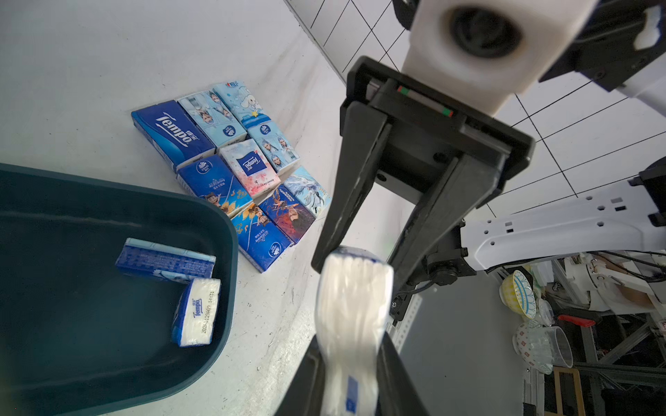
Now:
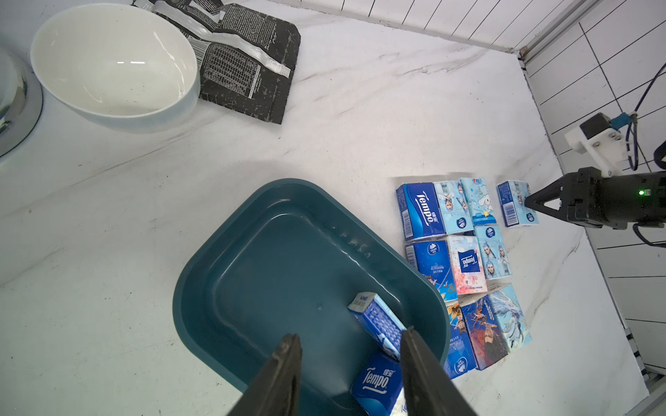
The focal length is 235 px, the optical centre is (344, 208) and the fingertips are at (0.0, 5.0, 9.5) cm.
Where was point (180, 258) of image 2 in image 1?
out of view
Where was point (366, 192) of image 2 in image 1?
[86, 140]
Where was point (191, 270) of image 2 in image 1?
out of view
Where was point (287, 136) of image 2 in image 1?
out of view
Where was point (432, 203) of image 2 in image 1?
[183, 122]
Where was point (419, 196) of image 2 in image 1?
[161, 119]
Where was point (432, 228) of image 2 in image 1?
[194, 147]
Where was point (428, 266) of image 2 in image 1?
[206, 185]
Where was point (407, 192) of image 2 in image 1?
[141, 120]
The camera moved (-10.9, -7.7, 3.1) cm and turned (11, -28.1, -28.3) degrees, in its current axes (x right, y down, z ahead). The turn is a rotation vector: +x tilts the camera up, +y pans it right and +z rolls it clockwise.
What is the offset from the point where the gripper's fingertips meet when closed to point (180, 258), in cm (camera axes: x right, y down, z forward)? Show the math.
Match in image 1: out of view, so can't triangulate
Estimated depth ≈ 23.7 cm
Right of the camera ≈ -16.6 cm
Down from the camera ≈ 4.7 cm
From the fingertips = (right, down, depth) - fingertips = (-16.6, 4.7, 23.7) - (0.0, 5.0, 9.5) = (-16.6, -0.3, 14.2) cm
Between the fingers? no
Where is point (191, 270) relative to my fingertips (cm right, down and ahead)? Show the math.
Match in image 1: out of view, so can't triangulate
Estimated depth ≈ 18.3 cm
Right of the camera ≈ -12.0 cm
Down from the camera ≈ 4.5 cm
From the fingertips = (right, down, depth) - fingertips = (-12.0, 4.5, 18.3) - (0.0, 5.0, 9.5) = (-12.0, -0.5, 8.8) cm
Between the fingers? no
